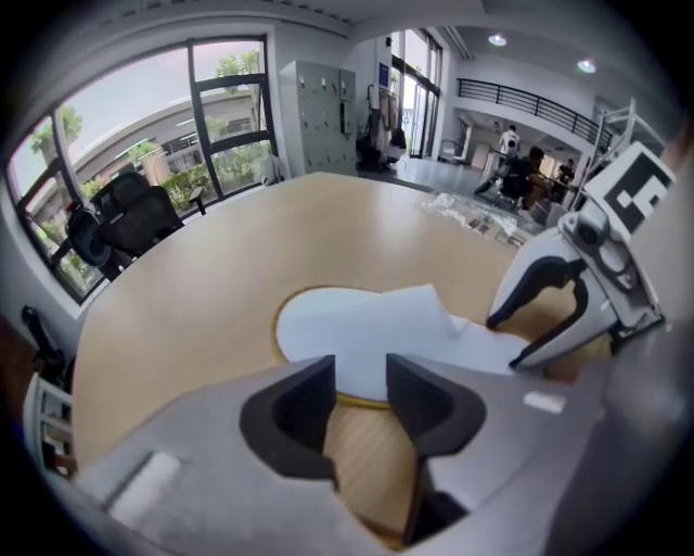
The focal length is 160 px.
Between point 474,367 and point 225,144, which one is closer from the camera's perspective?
point 474,367

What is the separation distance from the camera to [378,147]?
235.9 cm

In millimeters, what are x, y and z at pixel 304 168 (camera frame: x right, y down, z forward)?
(-581, -1266, 1703)

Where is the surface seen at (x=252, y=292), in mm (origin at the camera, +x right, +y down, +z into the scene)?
(-121, 21, 177)

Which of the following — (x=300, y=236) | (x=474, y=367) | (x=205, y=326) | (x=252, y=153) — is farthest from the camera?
(x=252, y=153)

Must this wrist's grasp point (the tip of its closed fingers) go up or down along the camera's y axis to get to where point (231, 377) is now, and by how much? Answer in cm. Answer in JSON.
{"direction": "down", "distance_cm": 3.6}

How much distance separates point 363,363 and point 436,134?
7069 mm

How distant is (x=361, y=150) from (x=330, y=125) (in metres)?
1.078

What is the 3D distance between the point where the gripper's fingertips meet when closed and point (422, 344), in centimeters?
6.2

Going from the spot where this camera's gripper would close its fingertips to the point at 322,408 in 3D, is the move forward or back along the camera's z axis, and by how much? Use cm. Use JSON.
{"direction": "back", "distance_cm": 2.2}

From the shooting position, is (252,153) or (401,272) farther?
(252,153)

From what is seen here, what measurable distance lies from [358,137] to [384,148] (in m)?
0.502

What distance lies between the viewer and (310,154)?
162.5 centimetres

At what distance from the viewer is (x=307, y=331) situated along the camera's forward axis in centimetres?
14.0

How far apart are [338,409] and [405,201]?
0.411m

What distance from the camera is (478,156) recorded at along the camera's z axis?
13.214ft

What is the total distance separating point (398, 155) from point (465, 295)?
147.68 inches

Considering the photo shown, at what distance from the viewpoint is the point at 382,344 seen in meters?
0.137

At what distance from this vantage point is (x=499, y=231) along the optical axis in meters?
0.262

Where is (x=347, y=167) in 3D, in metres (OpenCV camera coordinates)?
(-0.078, -1.538, 2.093)

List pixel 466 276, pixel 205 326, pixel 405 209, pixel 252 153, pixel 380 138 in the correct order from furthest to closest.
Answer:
pixel 380 138
pixel 252 153
pixel 405 209
pixel 466 276
pixel 205 326

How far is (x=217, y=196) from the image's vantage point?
1605 millimetres

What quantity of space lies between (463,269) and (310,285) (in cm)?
20.1

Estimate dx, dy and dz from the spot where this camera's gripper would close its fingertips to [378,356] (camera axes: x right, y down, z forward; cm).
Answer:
(1.4, 1.7, 2.1)

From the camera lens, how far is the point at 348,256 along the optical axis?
0.219 metres

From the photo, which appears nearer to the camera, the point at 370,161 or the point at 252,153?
the point at 252,153

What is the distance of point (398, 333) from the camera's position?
13.5 cm
